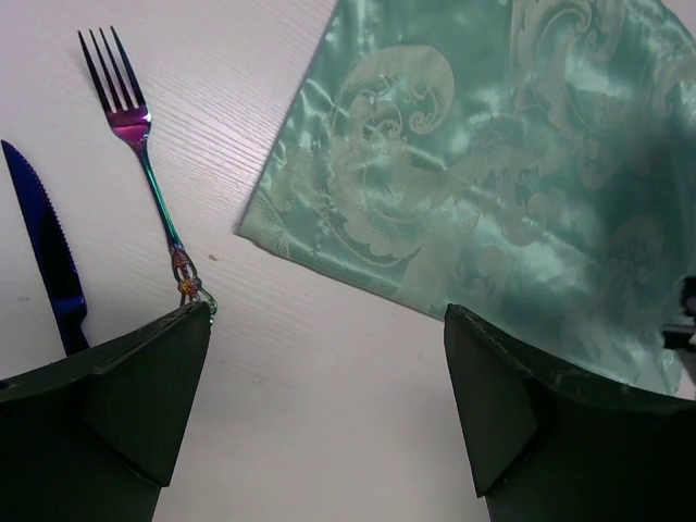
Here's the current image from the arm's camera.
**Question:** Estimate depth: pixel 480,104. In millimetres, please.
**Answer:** Approximately 371 millimetres.

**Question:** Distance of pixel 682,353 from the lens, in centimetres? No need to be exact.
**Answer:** Approximately 28 centimetres.

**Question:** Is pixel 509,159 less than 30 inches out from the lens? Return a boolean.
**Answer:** True

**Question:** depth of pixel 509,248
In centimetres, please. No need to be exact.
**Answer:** Approximately 40 centimetres.

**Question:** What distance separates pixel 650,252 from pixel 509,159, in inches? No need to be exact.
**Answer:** Approximately 9 inches.

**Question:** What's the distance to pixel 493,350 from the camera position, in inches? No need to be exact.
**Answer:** Approximately 4 inches.

